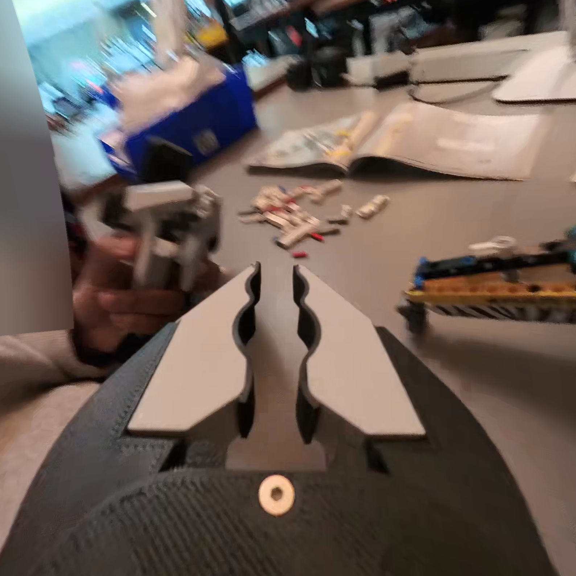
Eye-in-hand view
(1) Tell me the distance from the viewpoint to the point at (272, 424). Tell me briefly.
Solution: 187 millimeters or so.
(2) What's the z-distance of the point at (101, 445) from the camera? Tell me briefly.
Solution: Close to 59 millimeters.
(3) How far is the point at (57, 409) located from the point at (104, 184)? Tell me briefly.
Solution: Approximately 599 millimeters.
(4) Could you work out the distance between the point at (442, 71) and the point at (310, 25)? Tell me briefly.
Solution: Straight line: 2385 millimeters.
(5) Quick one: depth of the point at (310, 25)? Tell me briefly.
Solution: It's 2268 millimeters away.
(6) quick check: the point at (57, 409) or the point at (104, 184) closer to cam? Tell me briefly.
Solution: It's the point at (57, 409).
